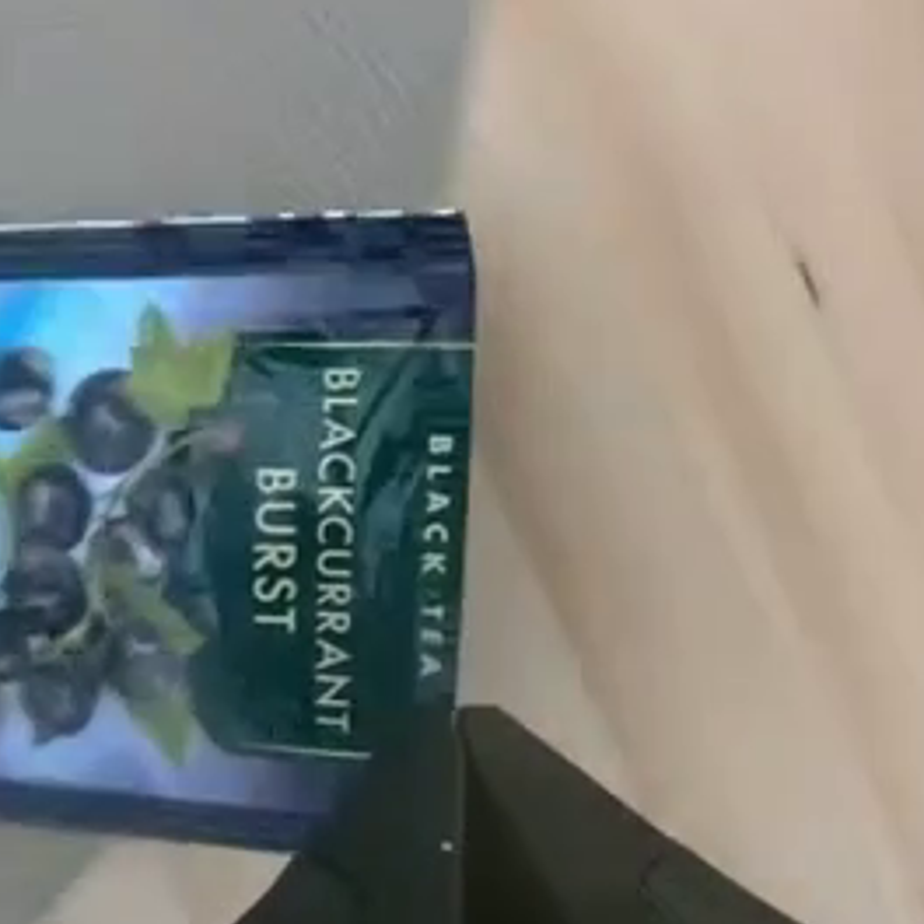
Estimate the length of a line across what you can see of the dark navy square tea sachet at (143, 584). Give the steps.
Actual size ≈ 6.6 cm
Opposite edges: (132, 225), (152, 831)
Size in the image = √((152 - 132)² + (831 - 225)²) = 606 px
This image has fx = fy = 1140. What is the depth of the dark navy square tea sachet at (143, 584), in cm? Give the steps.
Distance from the camera = focal length · actual size / size in the image = 1140 · 6.6 / 606 = 12.4 cm
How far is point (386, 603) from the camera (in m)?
0.118
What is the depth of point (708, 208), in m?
0.127
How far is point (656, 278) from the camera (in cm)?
12.9
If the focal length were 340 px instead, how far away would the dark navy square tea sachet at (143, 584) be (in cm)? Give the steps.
Distance from the camera = focal length · actual size / size in the image = 340 · 6.6 / 606 = 3.7 cm
